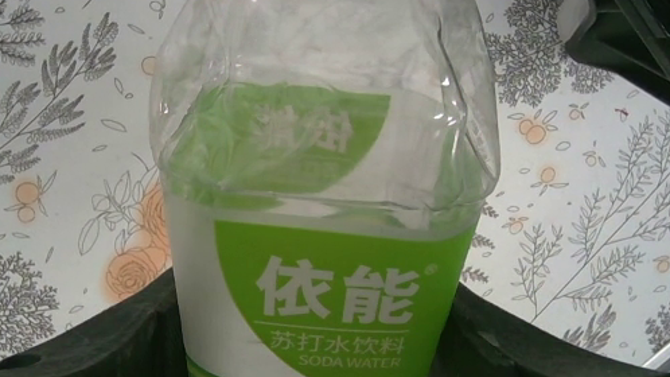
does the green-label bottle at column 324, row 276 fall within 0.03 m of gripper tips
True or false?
false
